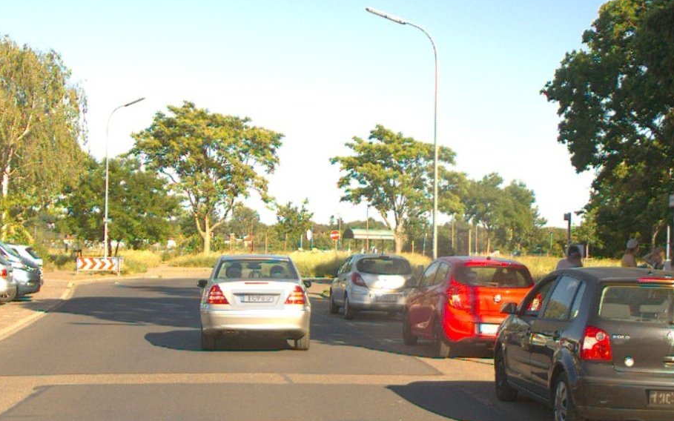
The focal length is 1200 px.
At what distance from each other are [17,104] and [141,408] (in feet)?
163

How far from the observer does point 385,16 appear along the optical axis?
3915 centimetres

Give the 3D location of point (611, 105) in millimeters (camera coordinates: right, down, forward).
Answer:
(13504, -4935, 59833)

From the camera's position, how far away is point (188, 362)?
1674cm

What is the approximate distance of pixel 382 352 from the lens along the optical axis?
742 inches

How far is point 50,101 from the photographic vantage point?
205 ft

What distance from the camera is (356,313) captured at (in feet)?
90.4

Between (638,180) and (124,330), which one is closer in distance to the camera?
(124,330)

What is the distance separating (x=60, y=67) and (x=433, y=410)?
55.5m

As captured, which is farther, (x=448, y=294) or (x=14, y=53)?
(x=14, y=53)

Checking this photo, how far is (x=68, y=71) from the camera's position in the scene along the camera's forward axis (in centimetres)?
6531

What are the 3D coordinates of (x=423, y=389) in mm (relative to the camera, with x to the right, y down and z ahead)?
(1009, 1996, 13958)

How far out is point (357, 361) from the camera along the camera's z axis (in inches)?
682

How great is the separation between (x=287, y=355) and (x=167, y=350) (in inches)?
85.0

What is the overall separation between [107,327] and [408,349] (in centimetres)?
770

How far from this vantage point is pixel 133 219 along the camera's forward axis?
226ft

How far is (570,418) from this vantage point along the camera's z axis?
1037 centimetres

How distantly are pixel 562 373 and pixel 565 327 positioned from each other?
0.42 metres

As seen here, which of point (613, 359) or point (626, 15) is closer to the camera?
point (613, 359)

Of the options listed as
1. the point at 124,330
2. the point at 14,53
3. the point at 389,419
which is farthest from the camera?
the point at 14,53

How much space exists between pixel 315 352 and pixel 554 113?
36970 millimetres

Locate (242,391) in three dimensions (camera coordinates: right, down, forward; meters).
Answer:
(-1.05, 1.93, 13.29)

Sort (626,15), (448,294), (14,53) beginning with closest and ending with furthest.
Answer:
(448,294)
(626,15)
(14,53)
